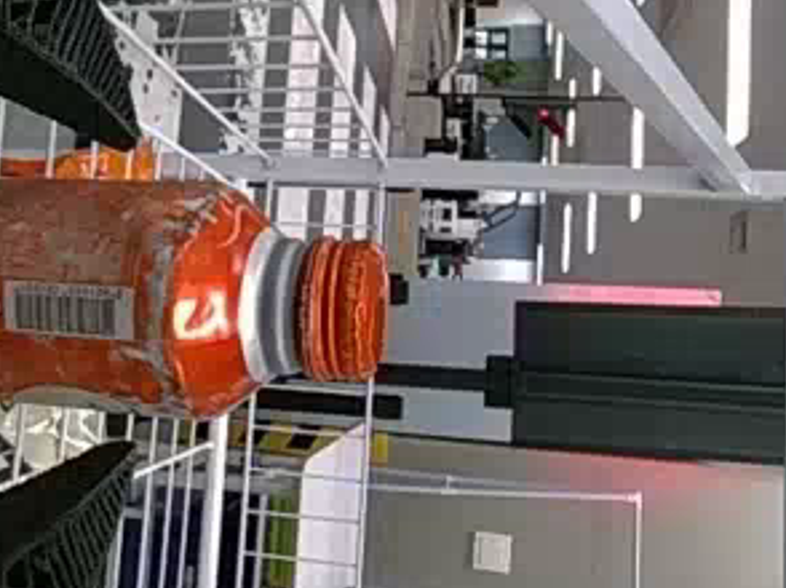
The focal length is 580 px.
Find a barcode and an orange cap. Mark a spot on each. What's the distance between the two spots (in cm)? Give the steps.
Barcode: pixel (68, 308), depth ≈ 13.5 cm
Orange cap: pixel (348, 308), depth ≈ 14.0 cm
Offset in the image plane ≈ 6.6 cm
Depth offset = 14.0 - 13.5 = 0.5 cm
Total distance = sqrt(offset in the image plane^2 + depth offset^2) = sqrt(6.6^2 + 0.5^2) = 6.6 cm
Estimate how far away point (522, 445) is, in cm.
133.2
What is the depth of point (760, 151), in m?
3.301
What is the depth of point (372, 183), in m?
0.371
